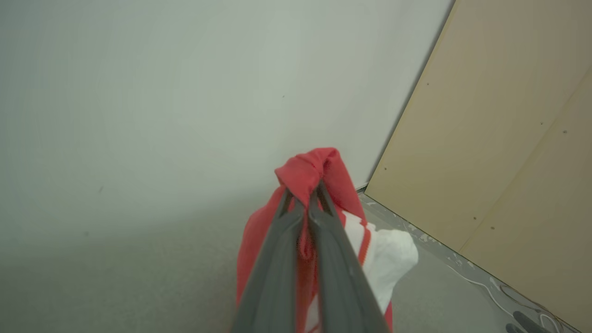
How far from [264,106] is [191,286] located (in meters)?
0.423

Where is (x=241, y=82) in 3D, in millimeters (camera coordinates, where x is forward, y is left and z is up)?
(502, 123, 209)

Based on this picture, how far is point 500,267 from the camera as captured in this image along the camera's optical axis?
0.848m

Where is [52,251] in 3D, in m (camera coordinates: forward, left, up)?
(0.382, 0.440, -0.137)

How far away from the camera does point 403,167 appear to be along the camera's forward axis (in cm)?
102.7

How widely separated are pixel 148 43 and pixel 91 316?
0.385m

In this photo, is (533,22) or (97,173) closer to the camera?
(97,173)

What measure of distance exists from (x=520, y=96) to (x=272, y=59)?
0.834 m

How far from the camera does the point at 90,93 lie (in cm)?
32.9

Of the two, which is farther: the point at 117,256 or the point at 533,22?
the point at 533,22

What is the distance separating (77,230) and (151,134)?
0.223m

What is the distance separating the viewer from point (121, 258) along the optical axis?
0.296 metres

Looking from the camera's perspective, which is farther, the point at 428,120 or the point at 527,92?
the point at 428,120

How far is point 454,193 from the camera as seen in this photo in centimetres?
90.5

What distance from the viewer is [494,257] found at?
85.7cm

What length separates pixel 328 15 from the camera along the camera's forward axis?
0.563 m

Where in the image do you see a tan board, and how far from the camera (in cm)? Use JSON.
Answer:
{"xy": [508, 139], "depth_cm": 76.3}

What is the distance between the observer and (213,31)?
1.368ft
